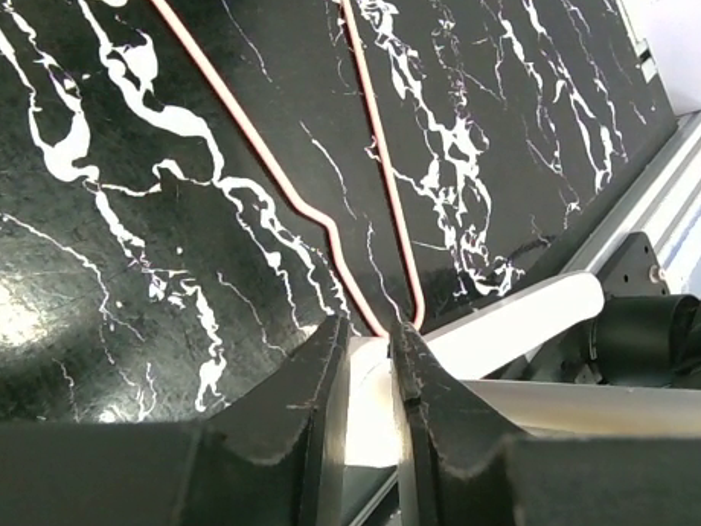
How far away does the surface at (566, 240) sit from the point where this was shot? 0.403 m
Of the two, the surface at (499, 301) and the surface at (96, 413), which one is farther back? the surface at (499, 301)
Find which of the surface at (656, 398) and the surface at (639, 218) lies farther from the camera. the surface at (639, 218)
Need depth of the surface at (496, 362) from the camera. 0.314 m
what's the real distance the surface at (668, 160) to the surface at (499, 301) 0.266 m
